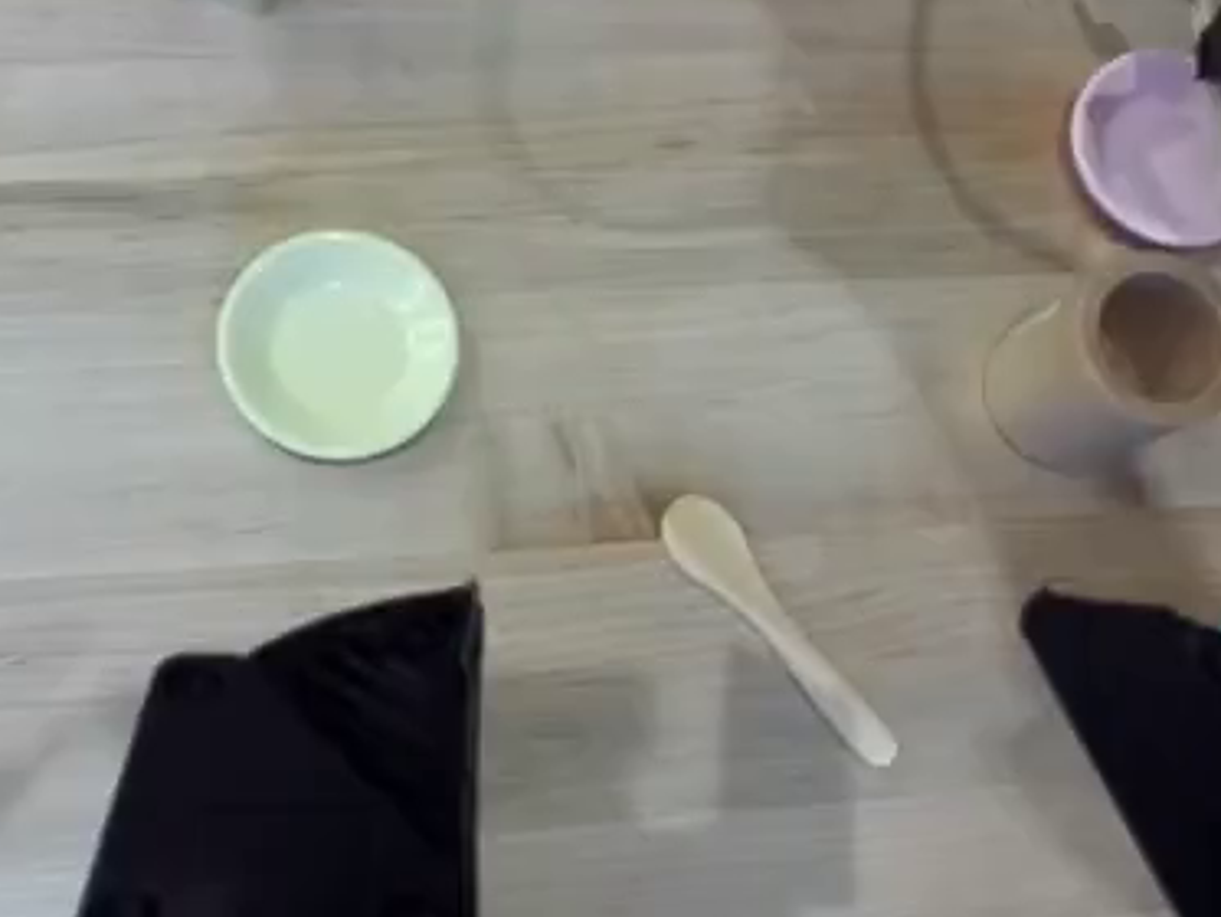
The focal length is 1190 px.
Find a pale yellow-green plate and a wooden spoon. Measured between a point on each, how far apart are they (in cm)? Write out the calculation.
Pale yellow-green plate: pixel (335, 345), depth ≈ 40.4 cm
Wooden spoon: pixel (774, 623), depth ≈ 40.1 cm
Gap across the image ≈ 17.5 cm
Depth gap = 40.4 - 40.1 = 0.3 cm
Total distance = sqrt(gap across the image^2 + depth gap^2) = sqrt(17.5^2 + 0.3^2) = 17.5 cm
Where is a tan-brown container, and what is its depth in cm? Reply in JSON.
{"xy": [1121, 365], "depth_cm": 40.8}
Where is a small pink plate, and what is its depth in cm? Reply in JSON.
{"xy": [1157, 149], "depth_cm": 44.9}
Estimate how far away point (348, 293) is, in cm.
40.8
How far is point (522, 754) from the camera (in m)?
0.389
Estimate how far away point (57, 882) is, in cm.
36.6
